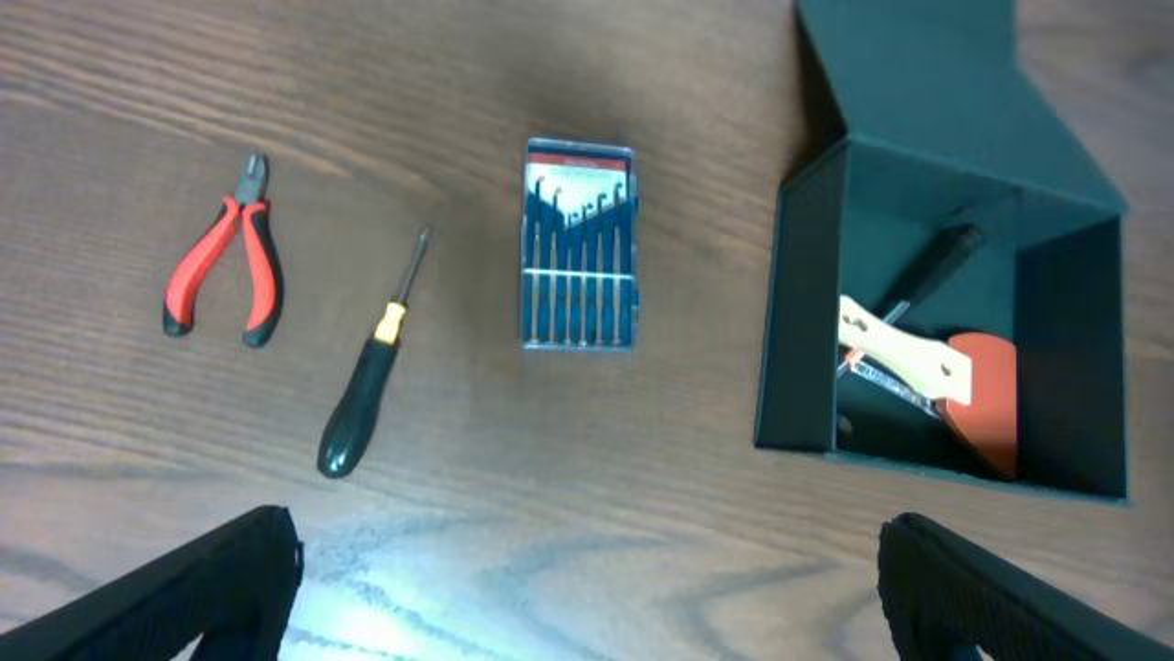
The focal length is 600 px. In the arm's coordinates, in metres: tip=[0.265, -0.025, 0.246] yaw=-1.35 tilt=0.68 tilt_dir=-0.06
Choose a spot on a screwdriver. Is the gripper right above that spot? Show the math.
Screwdriver: pixel (349, 432)
Spot straight below the gripper: (489, 474)
Error right in the picture ≈ -0.076 m
Error up in the picture ≈ 0.022 m
Picture right, in the arm's axes = (cos(yaw), sin(yaw)) = (cos(-1.35), sin(-1.35)) = (0.219, -0.976)
Picture up, in the arm's axes = (-sin(yaw), cos(yaw)) = (0.976, 0.219)
Move = error right × picture right + error up × picture up = -0.076 × (0.219, -0.976) + 0.022 × (0.976, 0.219) = (0.005, 0.079) m
Goal = tip + move = (0.265, -0.025) + (0.005, 0.079) = (0.270, 0.054) m
Distance to move = √(0.005² + 0.079²) = 0.079 m
Lined up (within 0.02 m)? 0.079 ≥ 0.02, so no
